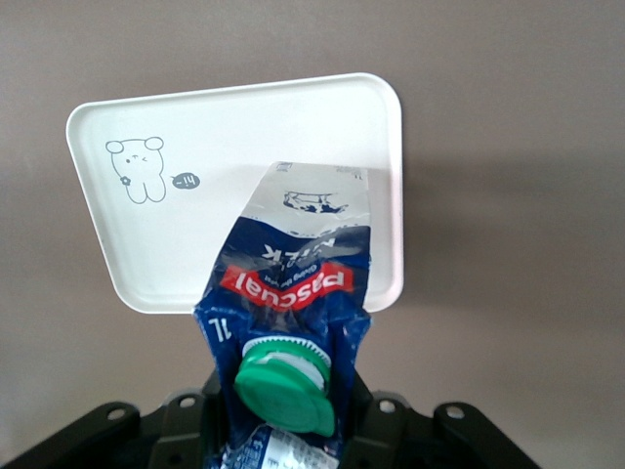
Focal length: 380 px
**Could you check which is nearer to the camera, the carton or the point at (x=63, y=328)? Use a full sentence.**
Between the carton and the point at (x=63, y=328), the one closer to the camera is the carton.

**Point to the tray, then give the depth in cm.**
(x=225, y=147), 35 centimetres

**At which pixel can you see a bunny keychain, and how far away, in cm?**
I can't tell, because I don't see any bunny keychain.

